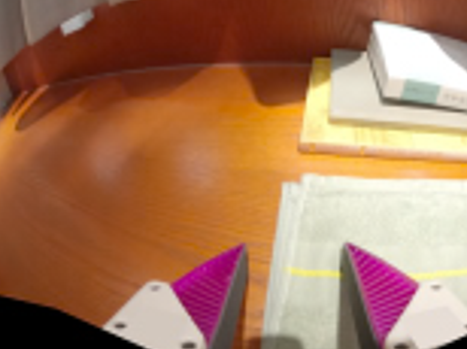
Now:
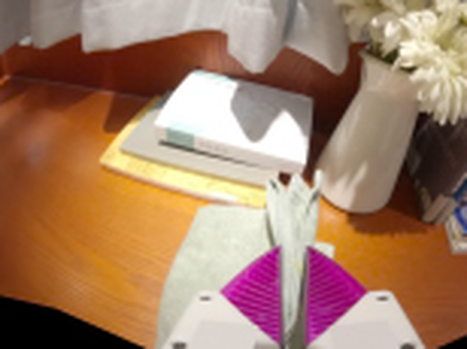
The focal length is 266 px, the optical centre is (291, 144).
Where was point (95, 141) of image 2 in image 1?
[256, 120]
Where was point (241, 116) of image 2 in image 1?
[464, 65]
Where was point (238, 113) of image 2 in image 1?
[459, 63]
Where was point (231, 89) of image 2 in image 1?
[430, 39]
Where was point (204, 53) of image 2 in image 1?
[384, 2]
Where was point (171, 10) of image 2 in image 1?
out of view
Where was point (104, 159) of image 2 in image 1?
[306, 137]
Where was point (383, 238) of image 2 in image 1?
out of view
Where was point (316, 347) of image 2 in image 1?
on the gripper
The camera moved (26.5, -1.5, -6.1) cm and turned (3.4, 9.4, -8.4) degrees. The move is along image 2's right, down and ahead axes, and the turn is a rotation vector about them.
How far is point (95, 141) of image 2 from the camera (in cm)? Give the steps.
Same point in image 1: (256, 120)
Lens distortion: too large to triangulate
Depth ≈ 38.8 cm
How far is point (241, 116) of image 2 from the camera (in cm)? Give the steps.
Same point in image 1: (464, 65)
Lens distortion: too large to triangulate
Depth ≈ 39.0 cm
